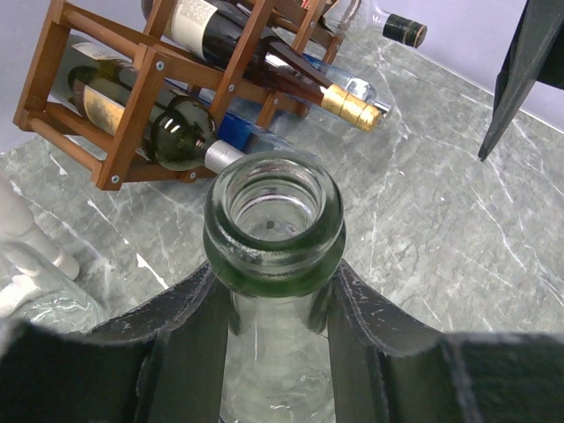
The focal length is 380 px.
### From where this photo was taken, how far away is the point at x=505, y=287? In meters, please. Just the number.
0.442

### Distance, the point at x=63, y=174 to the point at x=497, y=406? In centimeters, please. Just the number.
60.3

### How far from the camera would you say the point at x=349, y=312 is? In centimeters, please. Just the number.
8.7

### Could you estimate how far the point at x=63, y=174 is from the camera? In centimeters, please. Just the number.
53.7

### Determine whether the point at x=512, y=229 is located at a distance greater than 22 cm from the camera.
Yes.

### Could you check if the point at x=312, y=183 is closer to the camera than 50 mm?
No.

